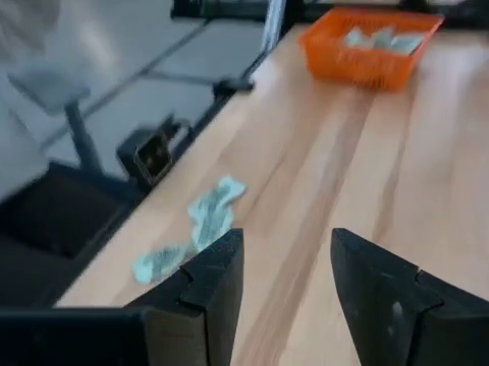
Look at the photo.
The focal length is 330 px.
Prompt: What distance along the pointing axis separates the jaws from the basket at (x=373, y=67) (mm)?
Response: 335 mm.

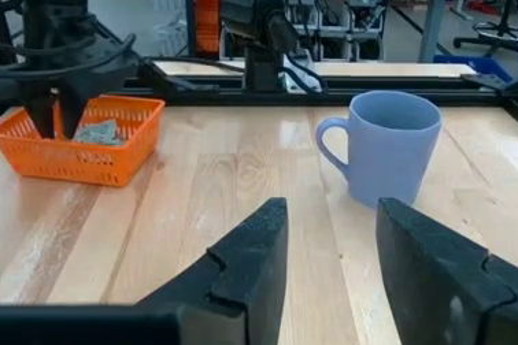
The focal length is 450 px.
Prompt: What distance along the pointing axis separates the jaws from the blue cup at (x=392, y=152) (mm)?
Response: 280 mm.

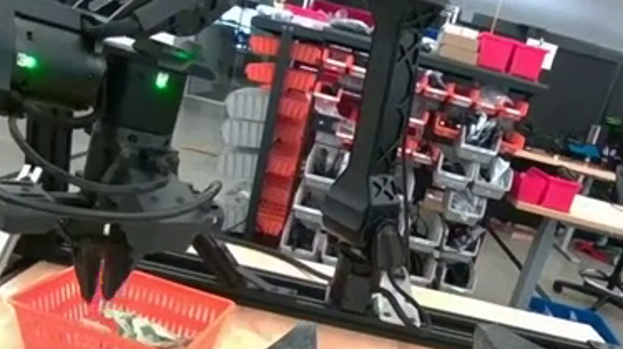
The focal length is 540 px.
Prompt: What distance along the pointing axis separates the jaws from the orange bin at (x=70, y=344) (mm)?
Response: 273 mm.

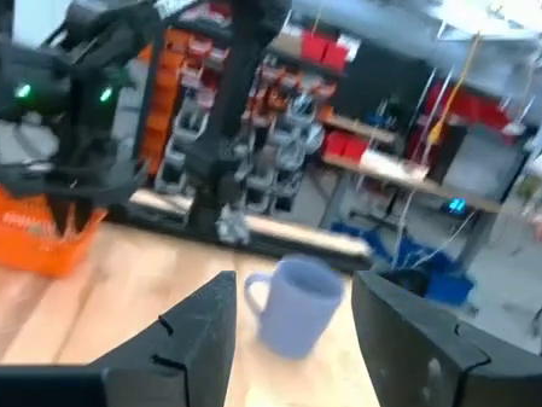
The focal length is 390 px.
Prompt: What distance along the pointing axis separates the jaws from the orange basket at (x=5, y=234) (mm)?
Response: 303 mm.

